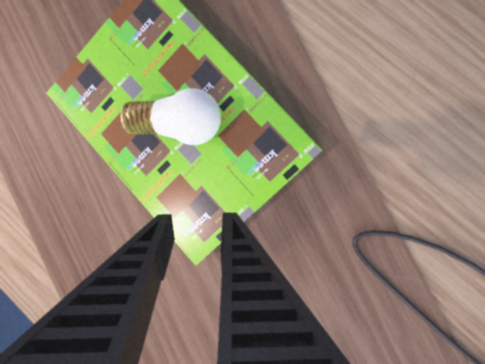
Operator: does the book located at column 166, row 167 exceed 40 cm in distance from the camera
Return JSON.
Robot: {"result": false}
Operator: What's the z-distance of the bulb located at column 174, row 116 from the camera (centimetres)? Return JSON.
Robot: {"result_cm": 21.4}
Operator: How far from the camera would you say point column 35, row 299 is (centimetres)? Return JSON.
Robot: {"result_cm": 32.6}
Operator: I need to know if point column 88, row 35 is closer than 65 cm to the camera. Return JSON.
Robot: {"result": true}
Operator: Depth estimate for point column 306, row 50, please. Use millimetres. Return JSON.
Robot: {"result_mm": 260}
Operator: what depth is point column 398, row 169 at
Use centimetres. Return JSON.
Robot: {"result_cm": 25.2}
